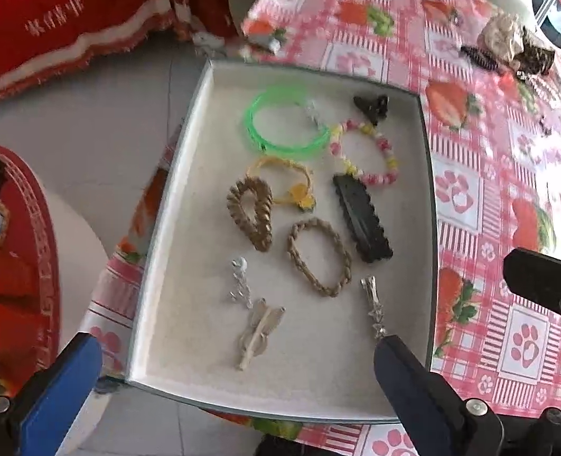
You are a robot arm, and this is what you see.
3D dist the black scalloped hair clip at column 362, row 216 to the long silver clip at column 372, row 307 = 7 centimeters
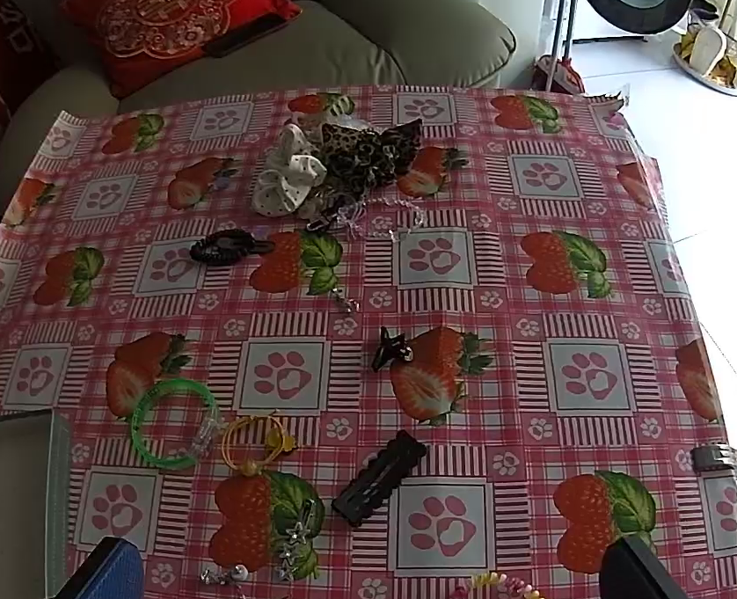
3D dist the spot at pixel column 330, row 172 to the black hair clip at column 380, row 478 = 32 centimeters
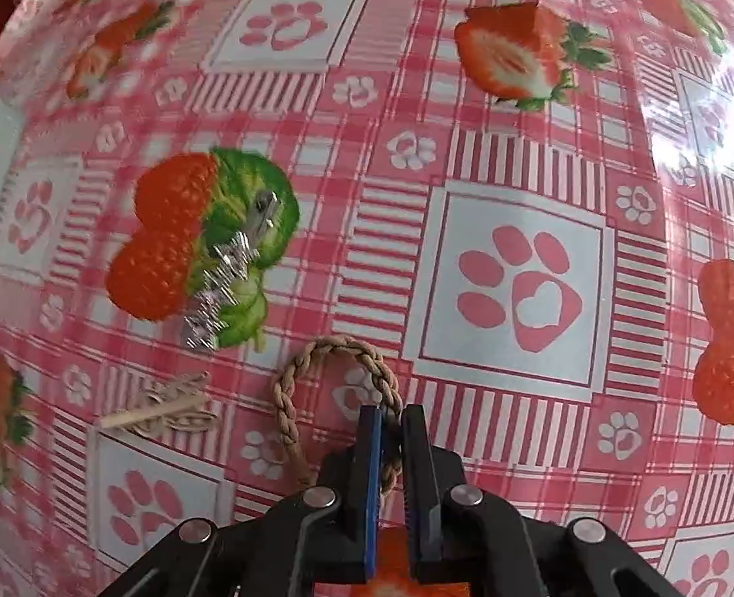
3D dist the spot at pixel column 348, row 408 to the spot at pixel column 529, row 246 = 9 centimeters
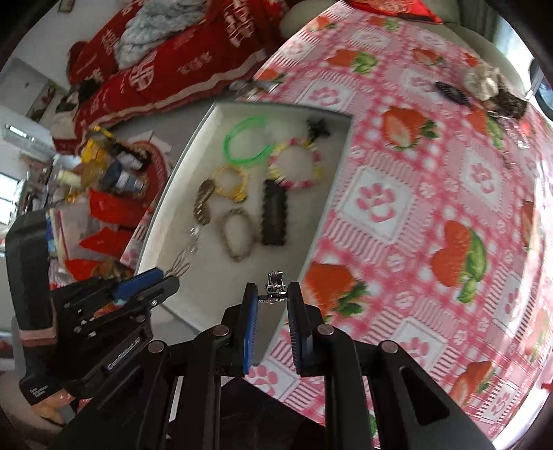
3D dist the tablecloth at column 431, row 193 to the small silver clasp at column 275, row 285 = 21 centimeters
